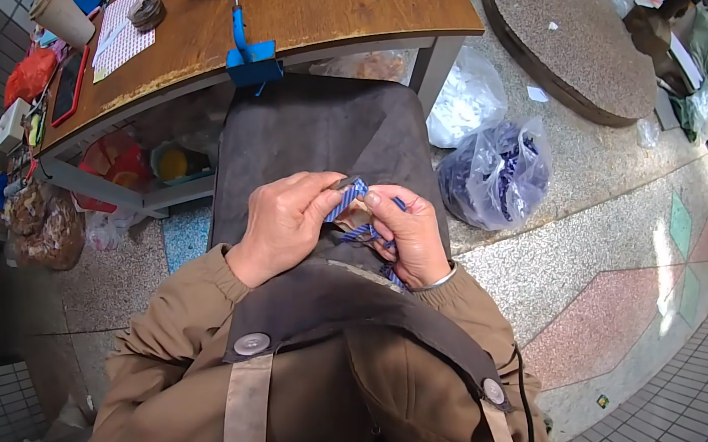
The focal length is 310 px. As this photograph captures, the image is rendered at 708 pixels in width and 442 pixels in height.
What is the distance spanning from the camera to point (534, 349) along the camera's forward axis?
0.94m

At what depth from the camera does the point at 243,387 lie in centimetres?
14.8

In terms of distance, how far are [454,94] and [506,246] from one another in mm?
562

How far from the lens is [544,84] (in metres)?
1.04

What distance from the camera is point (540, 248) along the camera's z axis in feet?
3.25

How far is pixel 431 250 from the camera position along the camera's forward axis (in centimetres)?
30.6

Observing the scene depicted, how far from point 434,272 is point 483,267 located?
779mm

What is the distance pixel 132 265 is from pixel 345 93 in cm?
112.7

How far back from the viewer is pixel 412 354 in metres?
0.20

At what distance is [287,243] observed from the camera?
0.28 m

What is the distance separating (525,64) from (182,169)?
54.49 inches

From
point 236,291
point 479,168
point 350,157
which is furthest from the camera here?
point 479,168

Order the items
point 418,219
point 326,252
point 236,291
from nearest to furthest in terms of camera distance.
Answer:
point 236,291
point 418,219
point 326,252

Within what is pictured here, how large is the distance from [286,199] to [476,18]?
0.37 m

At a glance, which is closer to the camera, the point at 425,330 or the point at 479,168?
the point at 425,330

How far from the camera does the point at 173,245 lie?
1.03 meters

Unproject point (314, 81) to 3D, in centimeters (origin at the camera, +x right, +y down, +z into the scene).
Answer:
(-7.1, -24.2, 49.3)

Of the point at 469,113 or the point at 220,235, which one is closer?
the point at 220,235

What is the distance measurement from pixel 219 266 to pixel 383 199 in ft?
0.59

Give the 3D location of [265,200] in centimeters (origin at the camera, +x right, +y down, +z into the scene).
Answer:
(-8.4, -2.0, 28.4)

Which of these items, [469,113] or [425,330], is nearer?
[425,330]

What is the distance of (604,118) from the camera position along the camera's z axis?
96.5 cm

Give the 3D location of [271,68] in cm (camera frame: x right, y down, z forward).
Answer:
(-11.1, -19.8, 35.8)
